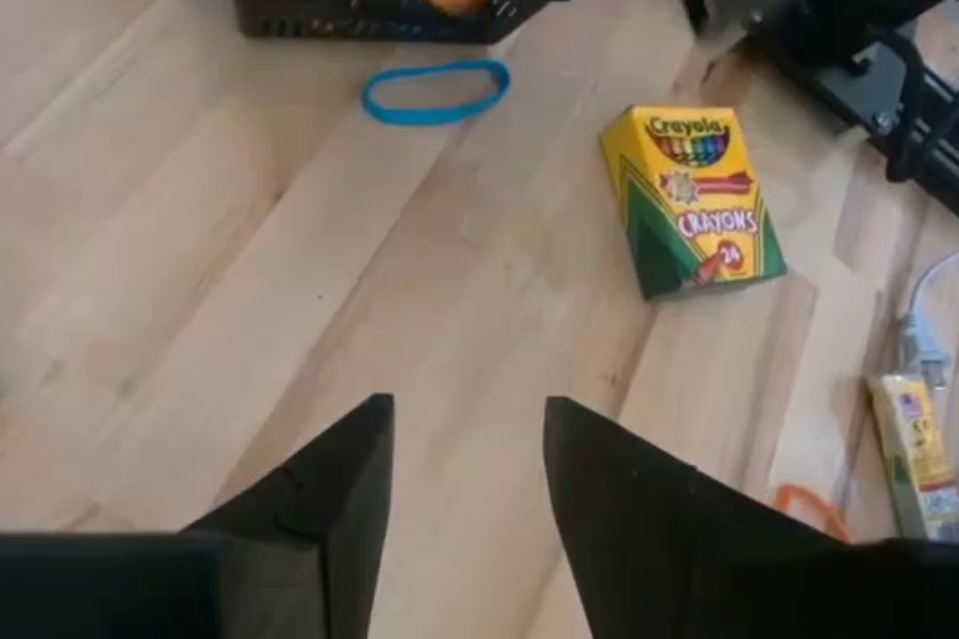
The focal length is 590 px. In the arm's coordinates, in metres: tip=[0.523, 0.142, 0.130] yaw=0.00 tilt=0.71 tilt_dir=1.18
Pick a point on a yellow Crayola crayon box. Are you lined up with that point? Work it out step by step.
Yellow Crayola crayon box: pixel (701, 232)
Spot straight below the gripper: (342, 454)
Error right in the picture: about 0.168 m
Error up in the picture: about 0.108 m
Picture right, in the arm's axes = (cos(yaw), sin(yaw)) = (cos(0.00), sin(0.00)) = (1.000, 0.000)
Picture up, in the arm's axes = (-sin(yaw), cos(yaw)) = (0.000, 1.000)
Move = error right * picture right + error up * picture up = 0.168 * (1.000, 0.000) + 0.108 * (0.000, 1.000) = (0.168, 0.108) m
New position = tip + move = (0.523, 0.142) + (0.168, 0.108) = (0.691, 0.250) m
Distance to move = sqrt(0.168^2 + 0.108^2) = 0.200 m
Lined up (within 0.02 m)? 0.200 >= 0.02, so no
